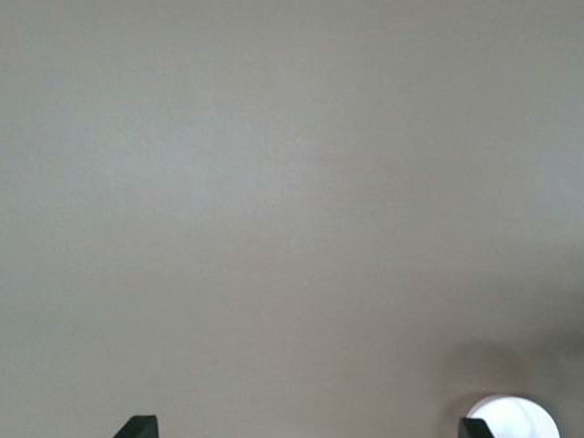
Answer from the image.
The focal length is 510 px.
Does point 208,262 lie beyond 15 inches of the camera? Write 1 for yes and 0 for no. 1
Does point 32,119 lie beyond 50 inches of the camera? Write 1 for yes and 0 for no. 0
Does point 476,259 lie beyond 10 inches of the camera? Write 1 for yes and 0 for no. 1
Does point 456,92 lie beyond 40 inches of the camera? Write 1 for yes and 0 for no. 0
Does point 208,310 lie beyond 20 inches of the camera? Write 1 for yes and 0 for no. 1
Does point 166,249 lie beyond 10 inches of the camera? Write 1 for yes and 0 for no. 1
